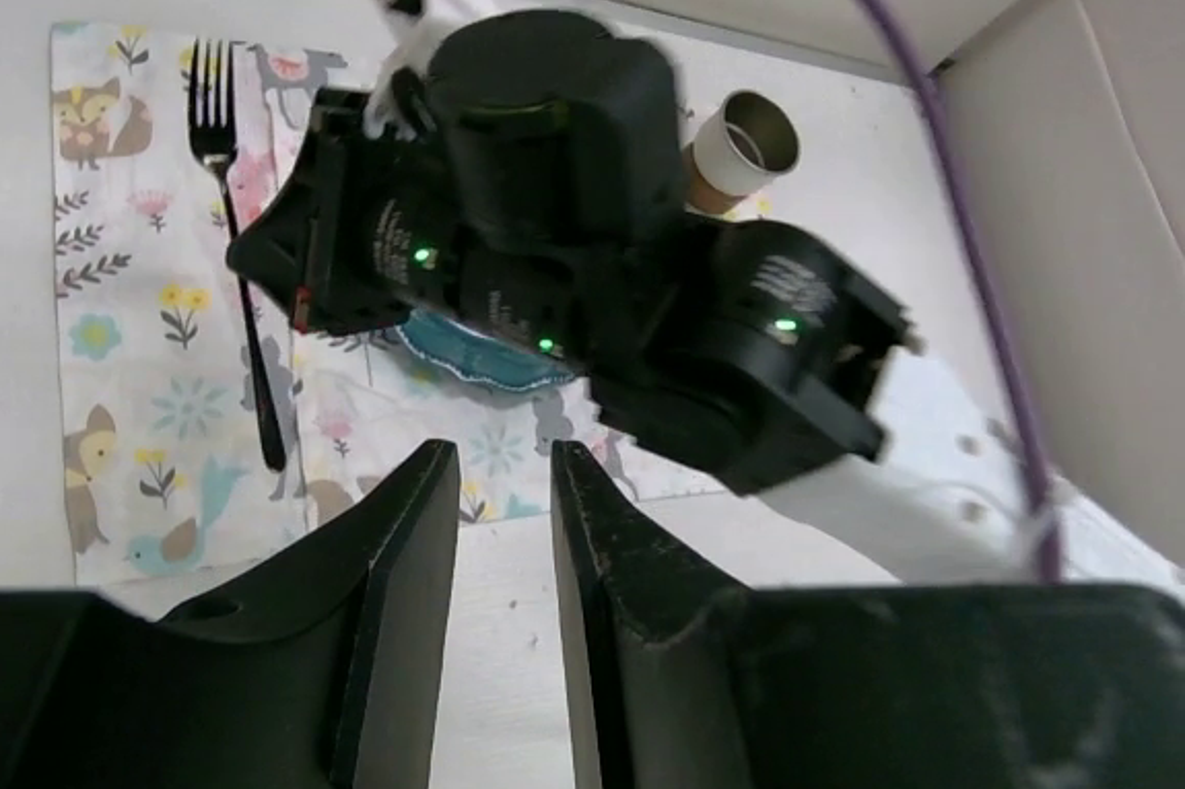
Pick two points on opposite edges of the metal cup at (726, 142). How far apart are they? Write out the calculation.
Physical size ≈ 6.6 cm
Edge pixels: (710, 117), (756, 188)
Size in the image = √((756 - 710)² + (188 - 117)²) = 85 px
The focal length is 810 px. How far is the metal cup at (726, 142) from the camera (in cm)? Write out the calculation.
Distance = focal length · physical size / size in the image = 810 · 6.6 / 85 = 62.9 cm
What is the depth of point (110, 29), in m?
0.518
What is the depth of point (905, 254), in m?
0.793
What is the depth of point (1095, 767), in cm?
2.9
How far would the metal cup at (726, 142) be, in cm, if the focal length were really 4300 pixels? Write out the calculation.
Distance = focal length · physical size / size in the image = 4300 · 6.6 / 85 = 333.9 cm
